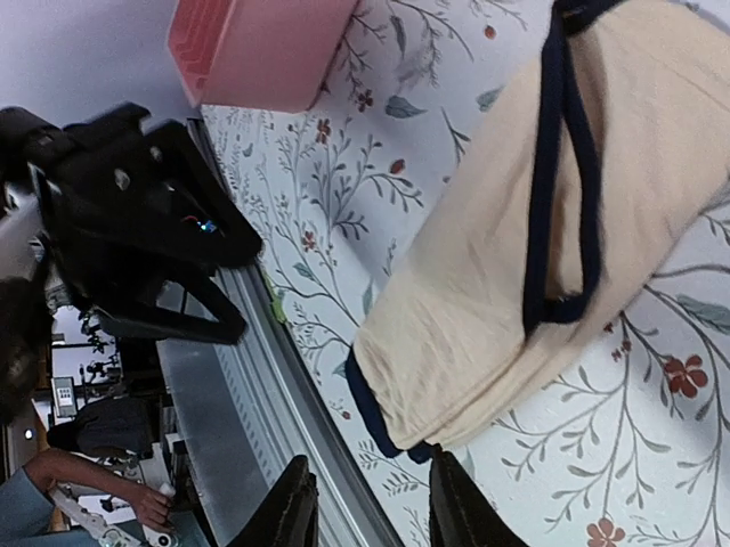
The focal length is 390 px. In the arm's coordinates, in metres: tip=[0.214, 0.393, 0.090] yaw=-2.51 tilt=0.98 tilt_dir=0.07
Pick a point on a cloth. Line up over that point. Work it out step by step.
Cloth: pixel (447, 356)
Going straight down, the gripper lands at: (517, 403)
Gap right in the image ≈ -0.031 m
Gap up in the image ≈ 0.017 m
Image right, in the arm's axes = (cos(yaw), sin(yaw)) = (cos(-2.51), sin(-2.51)) = (-0.807, -0.590)
Image up, in the arm's axes = (-sin(yaw), cos(yaw)) = (0.590, -0.807)
Move = gap right × image right + gap up × image up = -0.031 × (-0.807, -0.590) + 0.017 × (0.590, -0.807) = (0.035, 0.005) m
Target = tip + move = (0.214, 0.393) + (0.035, 0.005) = (0.249, 0.398) m
Length of the move = √(0.035² + 0.005²) = 0.035 m
Lined up before moving (within 0.02 m)? 0.035 ≥ 0.02, so no
